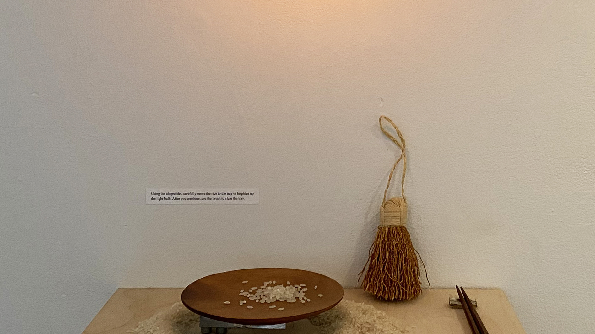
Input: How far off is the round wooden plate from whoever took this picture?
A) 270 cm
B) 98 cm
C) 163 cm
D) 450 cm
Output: B)
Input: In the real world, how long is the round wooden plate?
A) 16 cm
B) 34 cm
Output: A)
